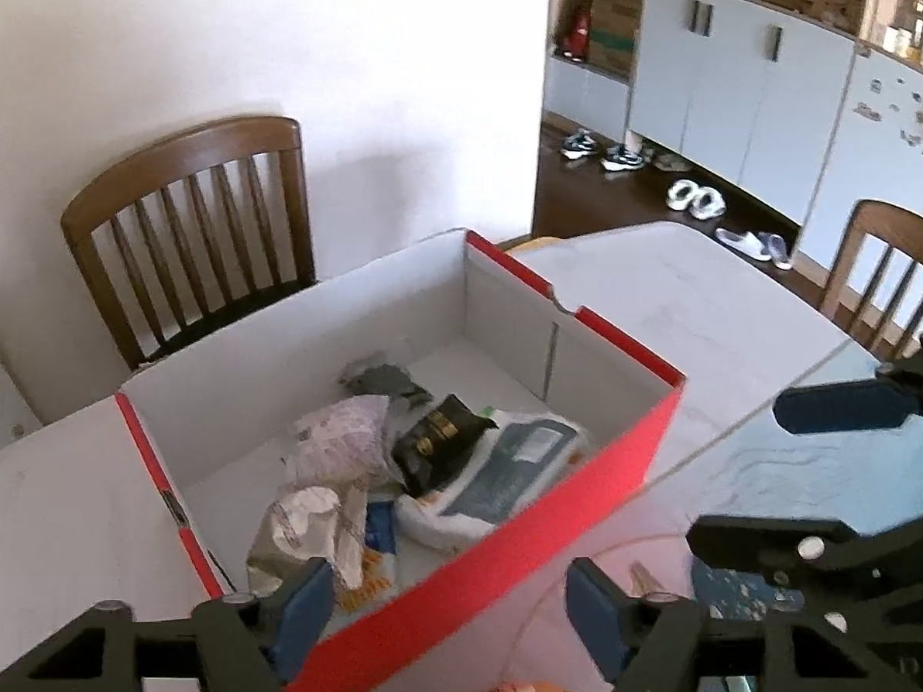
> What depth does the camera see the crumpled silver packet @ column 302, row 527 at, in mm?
322 millimetres
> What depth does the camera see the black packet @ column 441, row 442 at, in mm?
376 millimetres
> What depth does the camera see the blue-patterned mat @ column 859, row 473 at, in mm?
409 millimetres
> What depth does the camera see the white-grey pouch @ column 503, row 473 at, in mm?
354 millimetres
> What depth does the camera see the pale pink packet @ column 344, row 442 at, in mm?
370 millimetres
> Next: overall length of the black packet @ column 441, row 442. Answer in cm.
6.3 centimetres
